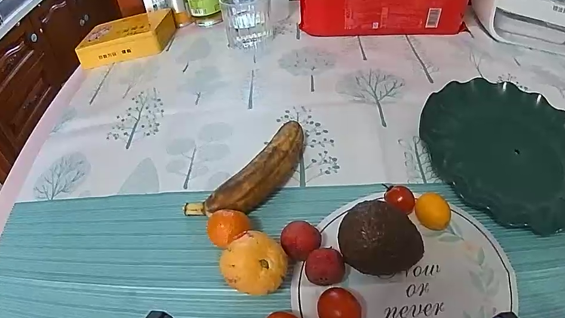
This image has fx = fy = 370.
I'm curious how wide the avocado is. In centimetres, please. Roughly is fine. Leave out the unit.

6

What's the length of the vector from the yellow box at 135,36 to the avocado at 381,241 (centimetres)? Roughly is fine. Leave out the unit.

55

